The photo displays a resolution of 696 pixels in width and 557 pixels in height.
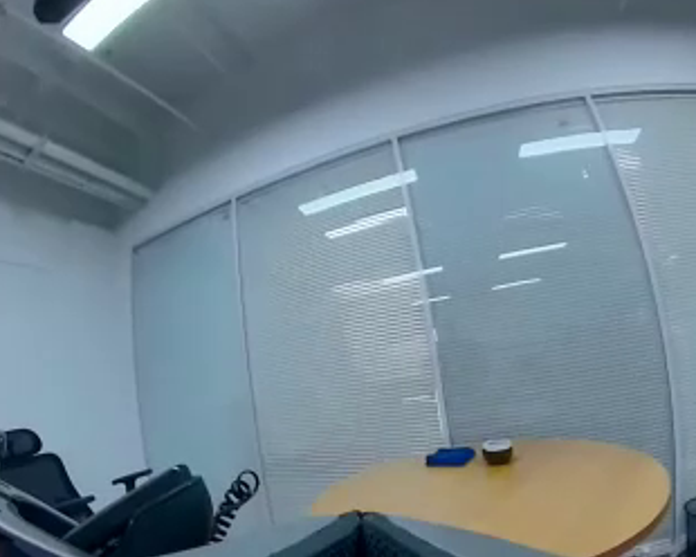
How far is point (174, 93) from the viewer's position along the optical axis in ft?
8.412

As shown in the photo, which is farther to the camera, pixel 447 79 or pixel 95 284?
pixel 95 284

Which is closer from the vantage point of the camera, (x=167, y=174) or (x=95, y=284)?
(x=95, y=284)

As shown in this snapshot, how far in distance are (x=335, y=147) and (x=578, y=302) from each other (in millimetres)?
1523

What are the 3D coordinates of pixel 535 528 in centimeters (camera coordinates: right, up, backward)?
(35.7, -45.8, -46.9)

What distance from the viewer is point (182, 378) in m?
2.026

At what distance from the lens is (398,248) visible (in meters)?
1.698

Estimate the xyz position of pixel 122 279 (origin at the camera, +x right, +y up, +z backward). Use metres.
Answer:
(-1.756, 0.052, -2.426)

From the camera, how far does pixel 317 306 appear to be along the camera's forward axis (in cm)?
178.3

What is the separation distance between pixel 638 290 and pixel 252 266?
6.607 ft

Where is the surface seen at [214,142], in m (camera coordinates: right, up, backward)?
(-0.952, 0.997, -2.376)

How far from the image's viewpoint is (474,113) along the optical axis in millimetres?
1710

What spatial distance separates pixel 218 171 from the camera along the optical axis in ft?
7.494

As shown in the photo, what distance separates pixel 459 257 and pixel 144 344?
7.116 feet

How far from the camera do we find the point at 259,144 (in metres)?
2.203

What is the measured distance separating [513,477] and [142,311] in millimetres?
2526

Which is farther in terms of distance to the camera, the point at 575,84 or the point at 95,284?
the point at 95,284

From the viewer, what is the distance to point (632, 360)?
1.181m

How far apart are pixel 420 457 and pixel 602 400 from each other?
0.861m

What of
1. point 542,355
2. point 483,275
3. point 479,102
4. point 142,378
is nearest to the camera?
point 542,355

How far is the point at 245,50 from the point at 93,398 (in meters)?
2.770

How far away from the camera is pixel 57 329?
1900 mm

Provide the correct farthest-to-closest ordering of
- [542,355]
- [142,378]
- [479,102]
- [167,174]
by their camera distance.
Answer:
[167,174] > [142,378] > [479,102] > [542,355]
